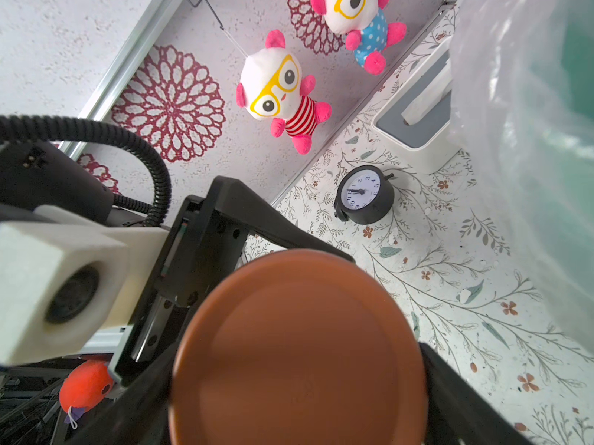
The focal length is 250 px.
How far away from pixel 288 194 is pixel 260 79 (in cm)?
24.1

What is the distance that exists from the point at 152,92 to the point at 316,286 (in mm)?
546

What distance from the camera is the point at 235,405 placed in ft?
0.25

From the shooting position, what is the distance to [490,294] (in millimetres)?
275

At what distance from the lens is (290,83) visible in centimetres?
44.5

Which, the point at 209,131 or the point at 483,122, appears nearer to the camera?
the point at 483,122

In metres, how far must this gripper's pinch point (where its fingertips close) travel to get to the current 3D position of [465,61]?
0.13

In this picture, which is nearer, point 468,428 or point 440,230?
point 468,428

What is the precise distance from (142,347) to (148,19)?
18.83 inches

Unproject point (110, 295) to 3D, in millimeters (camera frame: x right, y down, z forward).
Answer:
(-64, 23, 87)

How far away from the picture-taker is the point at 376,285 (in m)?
0.08

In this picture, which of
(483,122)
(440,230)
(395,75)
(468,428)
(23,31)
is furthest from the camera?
(395,75)

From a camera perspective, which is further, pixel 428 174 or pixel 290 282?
pixel 428 174

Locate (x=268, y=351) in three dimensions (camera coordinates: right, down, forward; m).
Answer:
(-0.009, 0.038, 0.079)

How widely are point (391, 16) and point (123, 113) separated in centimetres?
58.5

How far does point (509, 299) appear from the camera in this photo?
0.26m

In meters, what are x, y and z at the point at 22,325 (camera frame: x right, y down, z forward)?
(-0.068, 0.024, 0.063)

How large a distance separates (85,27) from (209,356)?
550mm

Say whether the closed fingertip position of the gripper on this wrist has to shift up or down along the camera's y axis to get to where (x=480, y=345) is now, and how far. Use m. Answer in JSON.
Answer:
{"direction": "down", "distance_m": 0.073}

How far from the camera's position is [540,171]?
0.211ft

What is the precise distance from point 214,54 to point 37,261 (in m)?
0.52

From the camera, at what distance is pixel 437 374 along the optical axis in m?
0.08

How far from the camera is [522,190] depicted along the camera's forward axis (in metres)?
0.07

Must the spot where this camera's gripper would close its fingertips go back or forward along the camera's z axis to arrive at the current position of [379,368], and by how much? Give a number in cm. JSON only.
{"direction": "back", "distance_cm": 1.7}

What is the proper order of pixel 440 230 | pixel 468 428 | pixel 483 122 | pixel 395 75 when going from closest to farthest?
1. pixel 468 428
2. pixel 483 122
3. pixel 440 230
4. pixel 395 75

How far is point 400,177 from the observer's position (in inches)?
16.27

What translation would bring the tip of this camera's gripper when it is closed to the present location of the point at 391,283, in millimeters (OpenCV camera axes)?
(133, 31, 256)
